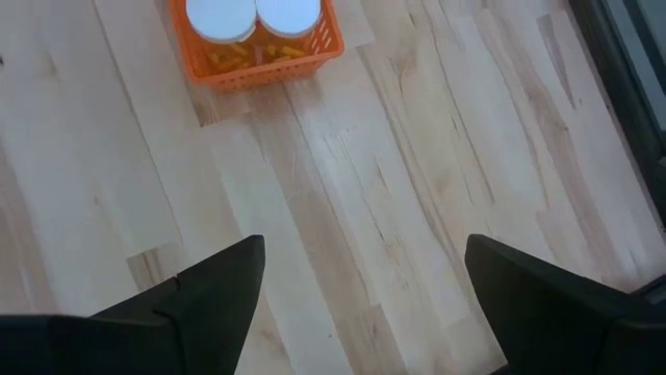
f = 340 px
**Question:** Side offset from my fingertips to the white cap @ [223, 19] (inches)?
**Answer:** 3.3 to the left

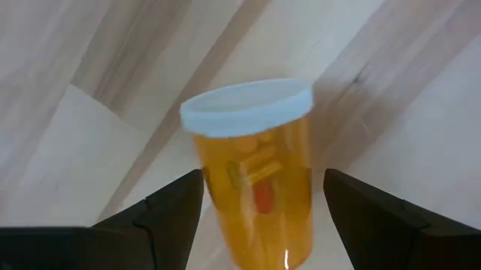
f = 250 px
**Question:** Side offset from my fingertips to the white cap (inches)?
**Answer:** 0.5 to the left

